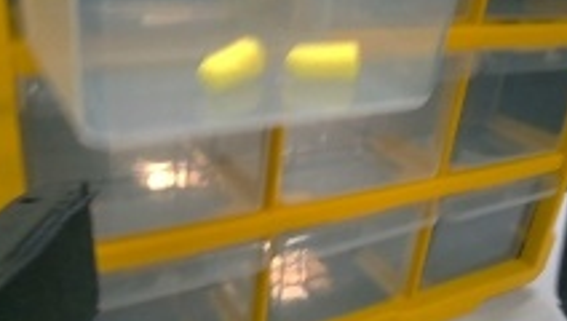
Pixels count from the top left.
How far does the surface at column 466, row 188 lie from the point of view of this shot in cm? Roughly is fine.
38

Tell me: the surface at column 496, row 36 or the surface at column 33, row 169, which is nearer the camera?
surface at column 33, row 169

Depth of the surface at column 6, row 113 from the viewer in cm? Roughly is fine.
21

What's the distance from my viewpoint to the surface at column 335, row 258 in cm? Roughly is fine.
35

